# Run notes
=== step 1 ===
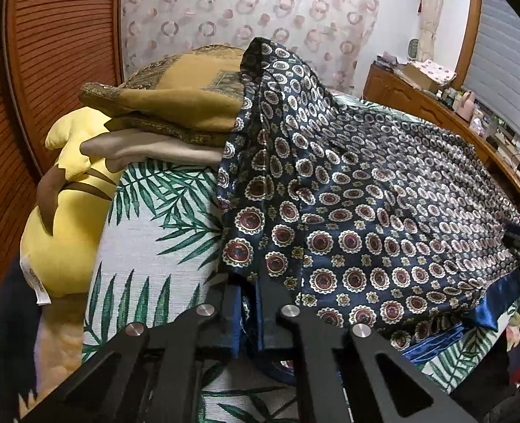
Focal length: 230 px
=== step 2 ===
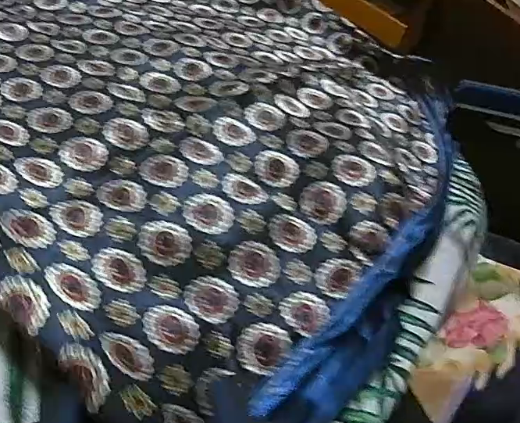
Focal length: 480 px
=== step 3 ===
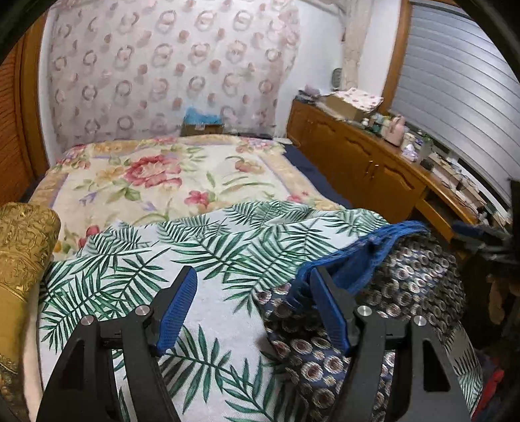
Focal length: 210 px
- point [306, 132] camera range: 1786 millimeters
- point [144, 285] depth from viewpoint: 155 millimeters
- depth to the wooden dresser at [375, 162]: 1190 millimeters
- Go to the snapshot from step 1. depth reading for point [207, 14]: 1319 millimeters
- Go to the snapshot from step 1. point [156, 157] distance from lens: 167 millimeters
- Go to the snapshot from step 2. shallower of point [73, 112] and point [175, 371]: Point [175, 371]
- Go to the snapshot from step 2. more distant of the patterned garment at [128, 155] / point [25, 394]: The patterned garment at [128, 155]
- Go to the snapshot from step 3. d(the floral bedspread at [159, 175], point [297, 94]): 1686 millimeters
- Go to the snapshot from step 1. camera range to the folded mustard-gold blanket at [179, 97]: 156 millimeters
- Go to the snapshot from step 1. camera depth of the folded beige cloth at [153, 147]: 164 millimeters
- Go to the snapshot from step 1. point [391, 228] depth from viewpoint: 139 millimeters
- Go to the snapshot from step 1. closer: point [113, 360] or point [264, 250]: Point [113, 360]
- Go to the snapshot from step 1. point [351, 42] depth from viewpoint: 1560 millimeters
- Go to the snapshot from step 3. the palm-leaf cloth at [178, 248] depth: 195 millimeters
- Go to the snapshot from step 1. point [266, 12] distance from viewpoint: 1370 millimeters
